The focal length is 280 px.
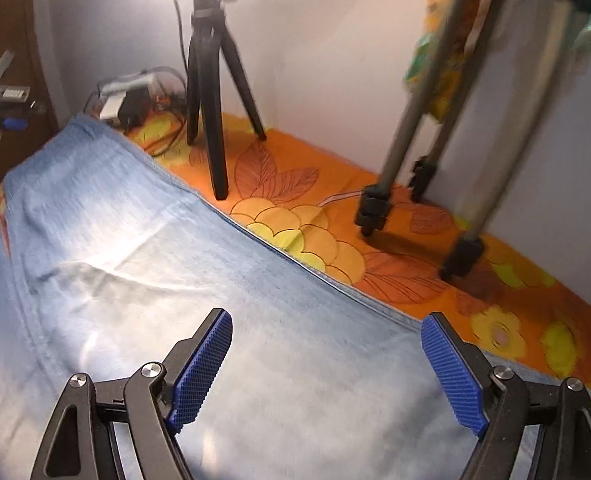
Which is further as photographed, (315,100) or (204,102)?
(315,100)

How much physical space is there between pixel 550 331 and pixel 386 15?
34.2cm

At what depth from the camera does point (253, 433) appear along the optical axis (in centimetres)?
14.1

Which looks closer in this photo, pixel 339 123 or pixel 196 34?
pixel 196 34

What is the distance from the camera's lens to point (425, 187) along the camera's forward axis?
267mm

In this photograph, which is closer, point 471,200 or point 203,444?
point 203,444

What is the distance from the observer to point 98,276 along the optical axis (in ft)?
0.67

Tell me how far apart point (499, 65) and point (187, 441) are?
358 mm

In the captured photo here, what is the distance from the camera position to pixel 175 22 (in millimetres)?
295

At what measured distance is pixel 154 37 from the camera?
0.34 metres

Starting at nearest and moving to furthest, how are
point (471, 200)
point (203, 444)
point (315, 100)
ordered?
point (203, 444), point (471, 200), point (315, 100)

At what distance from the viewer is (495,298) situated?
20.4cm

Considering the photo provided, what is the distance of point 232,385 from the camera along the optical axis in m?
0.16

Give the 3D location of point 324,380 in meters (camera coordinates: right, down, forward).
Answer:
(0.017, 0.092, 0.165)

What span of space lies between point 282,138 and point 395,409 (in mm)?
319

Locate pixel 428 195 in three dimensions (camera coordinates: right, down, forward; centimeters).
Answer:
(14.5, -5.0, 27.9)

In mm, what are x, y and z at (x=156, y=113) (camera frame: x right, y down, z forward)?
(-246, -215, 404)

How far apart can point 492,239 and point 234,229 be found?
269mm

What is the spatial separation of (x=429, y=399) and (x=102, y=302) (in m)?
0.26

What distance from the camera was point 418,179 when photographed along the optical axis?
10.28 inches

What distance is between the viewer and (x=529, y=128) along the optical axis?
11.7 cm

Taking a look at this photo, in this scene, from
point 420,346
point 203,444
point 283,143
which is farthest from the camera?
point 283,143
